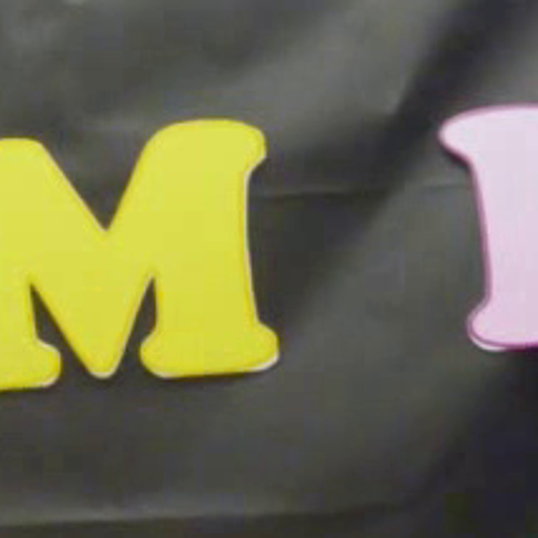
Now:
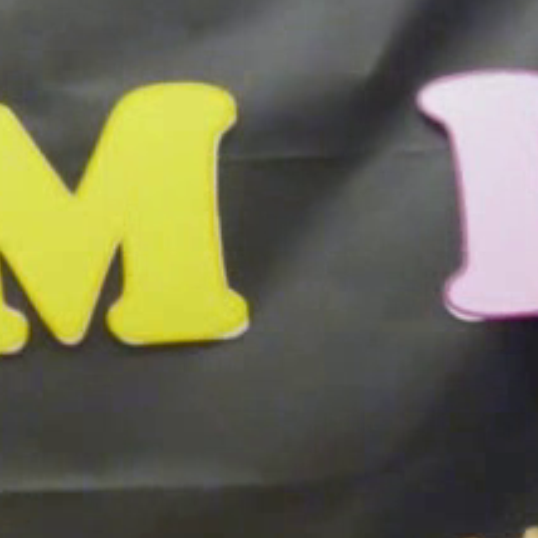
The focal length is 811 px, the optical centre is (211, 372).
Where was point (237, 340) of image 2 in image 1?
[268, 372]
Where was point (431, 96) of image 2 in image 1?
[453, 131]
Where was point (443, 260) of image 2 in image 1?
[467, 291]
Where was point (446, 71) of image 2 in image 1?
[467, 106]
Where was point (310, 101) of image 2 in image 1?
[337, 137]
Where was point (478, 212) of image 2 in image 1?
[500, 245]
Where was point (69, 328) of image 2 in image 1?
[102, 361]
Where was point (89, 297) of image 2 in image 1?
[122, 331]
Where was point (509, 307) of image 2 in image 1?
[530, 337]
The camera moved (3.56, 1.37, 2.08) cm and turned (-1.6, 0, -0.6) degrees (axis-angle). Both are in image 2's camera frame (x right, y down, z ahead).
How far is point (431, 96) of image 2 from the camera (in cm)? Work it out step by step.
In image 1: (453, 131)
Lens distortion: too large to triangulate
Estimated depth: about 82.3 cm
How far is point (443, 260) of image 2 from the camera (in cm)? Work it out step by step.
In image 1: (467, 291)
Lens distortion: too large to triangulate
Estimated depth: about 84.5 cm
